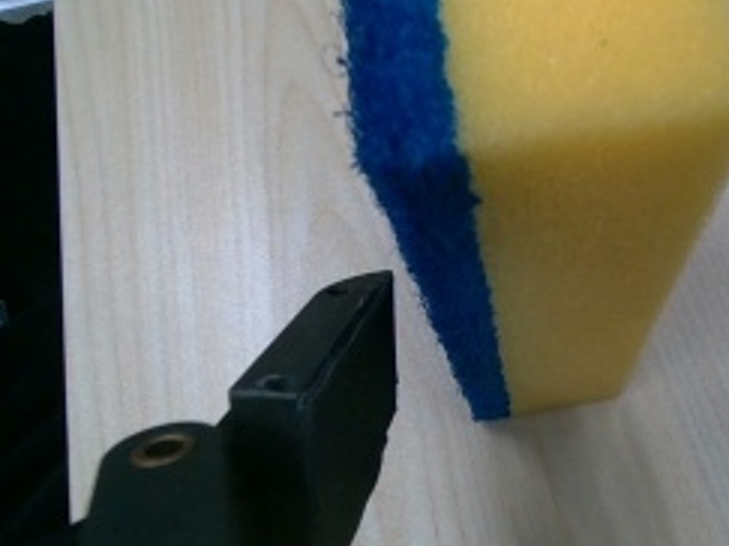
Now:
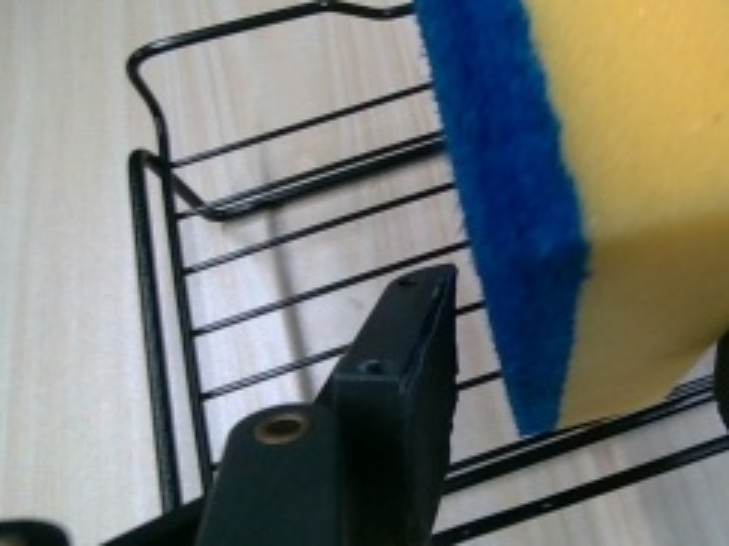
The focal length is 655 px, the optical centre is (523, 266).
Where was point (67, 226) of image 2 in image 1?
out of view
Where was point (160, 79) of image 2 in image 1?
out of view
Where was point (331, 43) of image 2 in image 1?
out of view
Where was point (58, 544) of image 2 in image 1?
on the gripper
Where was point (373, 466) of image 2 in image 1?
on the gripper
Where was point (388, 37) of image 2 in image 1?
out of view
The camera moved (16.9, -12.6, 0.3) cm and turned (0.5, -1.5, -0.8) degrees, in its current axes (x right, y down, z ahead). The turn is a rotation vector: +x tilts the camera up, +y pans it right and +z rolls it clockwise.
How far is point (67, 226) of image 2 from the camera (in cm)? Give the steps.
In image 1: out of view, so can't triangulate
Estimated depth ≈ 22.2 cm
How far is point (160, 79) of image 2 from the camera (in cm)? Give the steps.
In image 1: out of view, so can't triangulate
Estimated depth ≈ 24.5 cm
